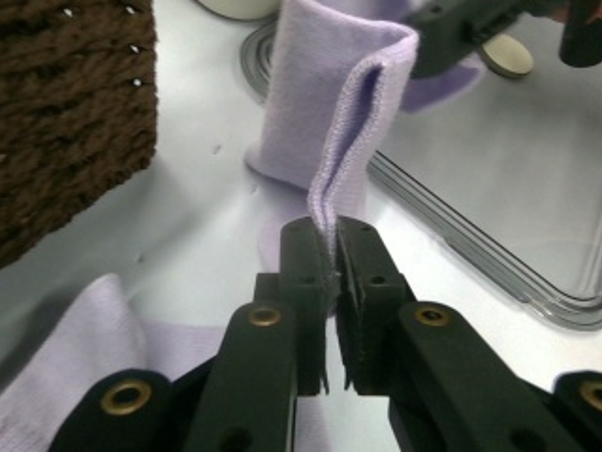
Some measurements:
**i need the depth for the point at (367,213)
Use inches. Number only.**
6.6

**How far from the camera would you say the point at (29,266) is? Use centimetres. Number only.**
12.0

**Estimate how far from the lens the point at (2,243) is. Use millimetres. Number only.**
107

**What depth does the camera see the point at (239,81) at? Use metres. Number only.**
0.181

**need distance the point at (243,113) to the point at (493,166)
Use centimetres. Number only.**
12.3

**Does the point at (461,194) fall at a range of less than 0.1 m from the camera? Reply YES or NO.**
NO

